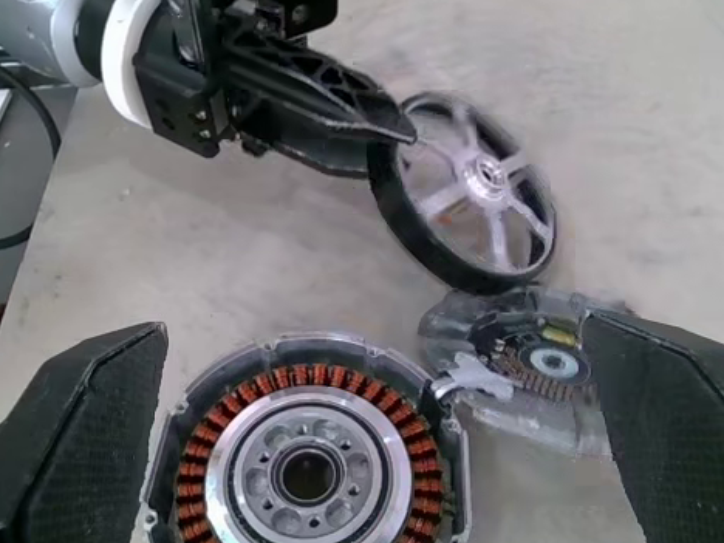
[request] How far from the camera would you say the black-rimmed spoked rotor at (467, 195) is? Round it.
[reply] Approximately 25 cm
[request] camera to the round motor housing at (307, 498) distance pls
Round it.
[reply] Approximately 18 cm
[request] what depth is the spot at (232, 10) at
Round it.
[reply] Approximately 21 cm
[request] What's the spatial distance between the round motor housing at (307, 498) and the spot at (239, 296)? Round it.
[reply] Approximately 10 cm
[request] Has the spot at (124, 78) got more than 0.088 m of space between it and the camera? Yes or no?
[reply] Yes
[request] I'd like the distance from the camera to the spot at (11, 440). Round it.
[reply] Approximately 6 cm
